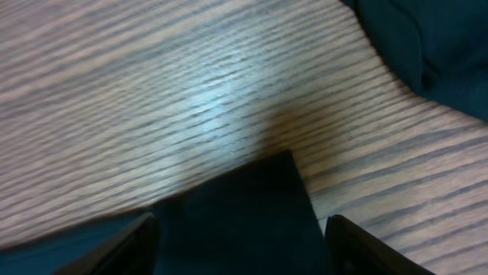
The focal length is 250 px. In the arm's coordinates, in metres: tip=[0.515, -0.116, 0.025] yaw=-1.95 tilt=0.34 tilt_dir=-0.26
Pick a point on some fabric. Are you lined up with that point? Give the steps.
Fabric: pixel (428, 33)
Going straight down, the gripper lands at: (243, 201)
Offset right in the picture ≈ 0.078 m
Offset up in the picture ≈ 0.077 m
Picture right, in the arm's axes = (cos(yaw), sin(yaw)) = (cos(-1.95), sin(-1.95)) = (-0.370, -0.929)
Picture up, in the arm's axes = (-sin(yaw), cos(yaw)) = (0.929, -0.370)
Move = offset right * picture right + offset up * picture up = 0.078 * (-0.370, -0.929) + 0.077 * (0.929, -0.370) = (0.043, -0.101) m
Goal = tip + move = (0.515, -0.116) + (0.043, -0.101) = (0.558, -0.217) m
Distance to move = sqrt(0.043^2 + (-0.101)^2) = 0.110 m
Lined up (within 0.02 m)? 0.110 >= 0.02, so no
